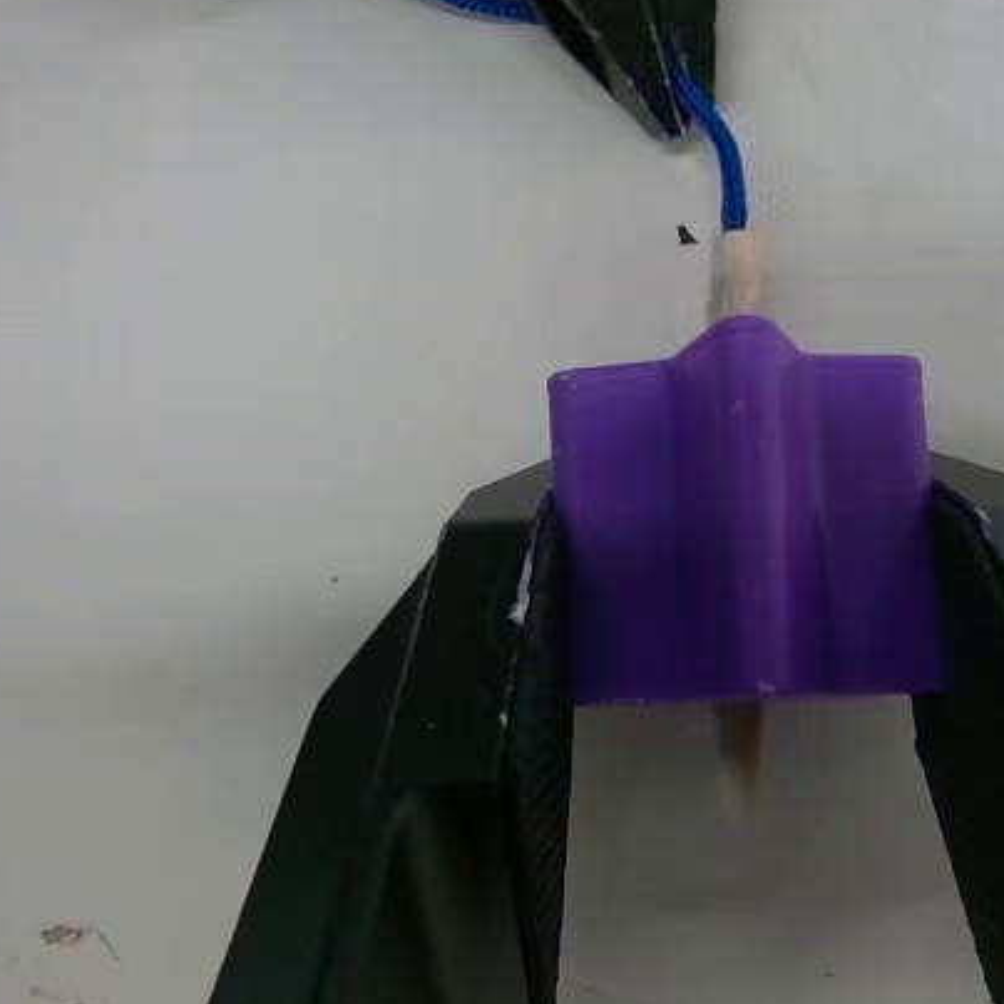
distance camera the purple block
I need it in inches.
3 inches.
Can you tell whether the purple block is broader than 0.7 inches? Answer yes or no.
yes
